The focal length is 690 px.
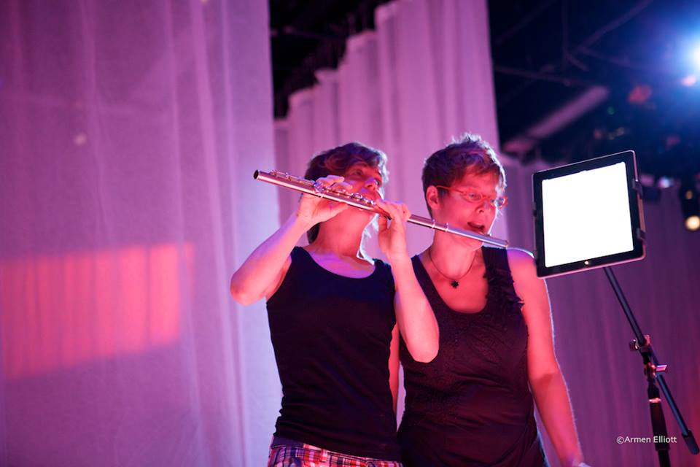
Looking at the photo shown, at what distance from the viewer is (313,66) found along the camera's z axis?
4.17 m

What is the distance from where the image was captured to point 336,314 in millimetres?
1654

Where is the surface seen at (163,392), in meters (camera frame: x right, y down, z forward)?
(-0.53, 0.45, 1.98)

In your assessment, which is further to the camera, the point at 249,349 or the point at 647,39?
the point at 647,39

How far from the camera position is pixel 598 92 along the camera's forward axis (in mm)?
5027

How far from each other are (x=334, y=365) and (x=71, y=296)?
81 cm

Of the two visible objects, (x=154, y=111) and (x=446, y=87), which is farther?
(x=446, y=87)

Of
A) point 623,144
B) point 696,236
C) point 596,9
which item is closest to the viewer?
point 596,9

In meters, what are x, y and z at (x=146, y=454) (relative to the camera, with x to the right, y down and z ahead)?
(-0.56, 0.61, 1.92)

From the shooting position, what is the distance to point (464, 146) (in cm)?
191

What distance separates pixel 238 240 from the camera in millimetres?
2260

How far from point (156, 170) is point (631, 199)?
1.36m

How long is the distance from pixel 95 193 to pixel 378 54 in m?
1.94

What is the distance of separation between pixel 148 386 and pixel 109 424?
0.47ft

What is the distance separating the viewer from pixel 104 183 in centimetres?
202

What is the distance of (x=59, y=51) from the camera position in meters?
2.04

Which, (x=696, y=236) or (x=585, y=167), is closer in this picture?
(x=585, y=167)

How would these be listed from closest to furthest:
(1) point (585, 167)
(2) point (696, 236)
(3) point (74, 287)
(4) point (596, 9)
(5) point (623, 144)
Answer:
(1) point (585, 167) → (3) point (74, 287) → (4) point (596, 9) → (5) point (623, 144) → (2) point (696, 236)

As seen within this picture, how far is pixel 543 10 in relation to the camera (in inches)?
163

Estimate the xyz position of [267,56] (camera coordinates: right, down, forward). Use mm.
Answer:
(-292, -625, 2455)

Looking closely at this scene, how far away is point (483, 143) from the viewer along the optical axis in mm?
1932

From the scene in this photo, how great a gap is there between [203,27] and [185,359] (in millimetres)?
1078

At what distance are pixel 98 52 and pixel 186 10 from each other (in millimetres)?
339
